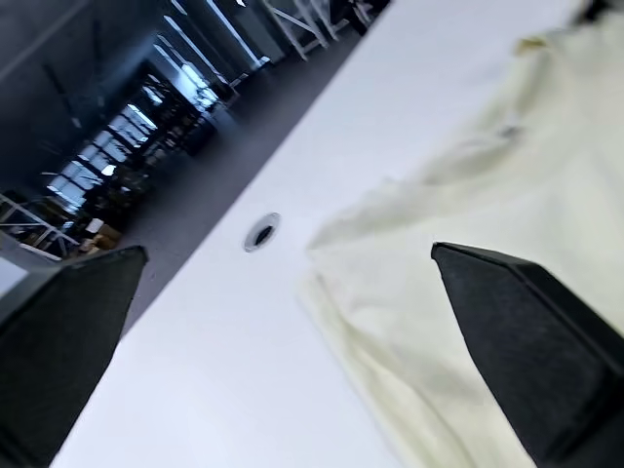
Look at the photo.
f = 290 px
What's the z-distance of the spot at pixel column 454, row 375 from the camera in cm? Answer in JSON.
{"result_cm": 14.7}
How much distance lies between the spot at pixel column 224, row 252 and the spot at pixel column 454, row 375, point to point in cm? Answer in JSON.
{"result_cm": 33.0}
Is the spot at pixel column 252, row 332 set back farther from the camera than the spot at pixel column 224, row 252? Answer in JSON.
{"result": false}
